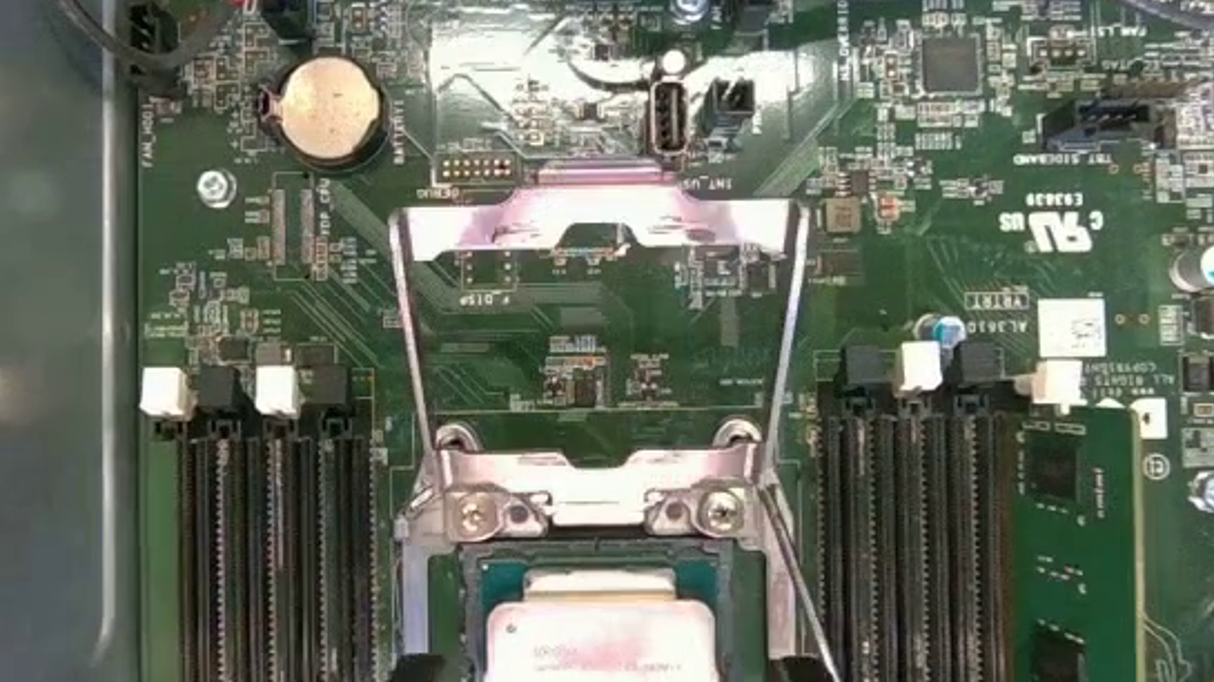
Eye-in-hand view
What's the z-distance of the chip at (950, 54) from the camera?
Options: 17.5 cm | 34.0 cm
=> 17.5 cm
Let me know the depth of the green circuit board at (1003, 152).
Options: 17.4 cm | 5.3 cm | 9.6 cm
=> 17.4 cm
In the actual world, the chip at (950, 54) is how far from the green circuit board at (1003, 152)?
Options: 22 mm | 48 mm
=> 22 mm
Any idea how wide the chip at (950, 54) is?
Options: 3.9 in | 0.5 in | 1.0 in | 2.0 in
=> 0.5 in
